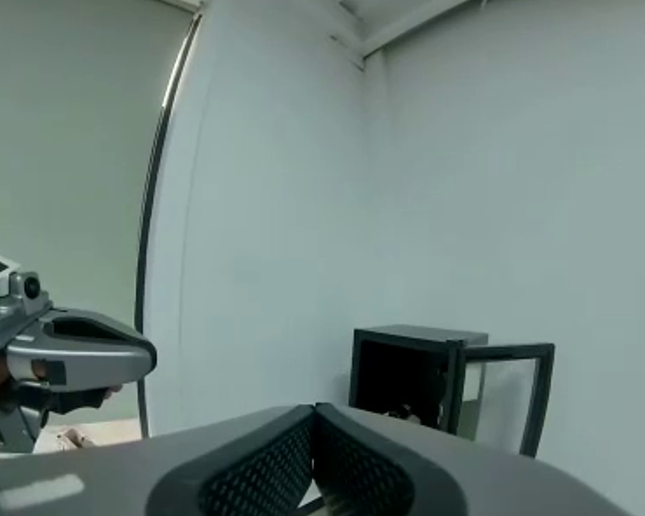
Q1. Could you check which is nearer to the camera, point (159,107) or point (389,128)?
A1. Point (159,107).

Q2. Can you tell how far point (95,361) is from the camera (mm)? No need to be exact.
A2. 132 mm.

Q3. Along the viewing direction, how far away is the cabinet at (419,375) (mm)? No need to be exact.
A3. 996 mm.

Q4. Distance from camera to point (412,77) minus distance to point (501,136): what is it (mm)? No need to be exact.
A4. 365 mm.

Q5. Depth estimate for point (293,211), please. Answer in mm. No need to be exact.
A5. 1099 mm.

Q6. Point (494,79) is how far from the camera (mm)? No need to be exact.
A6. 995 mm.

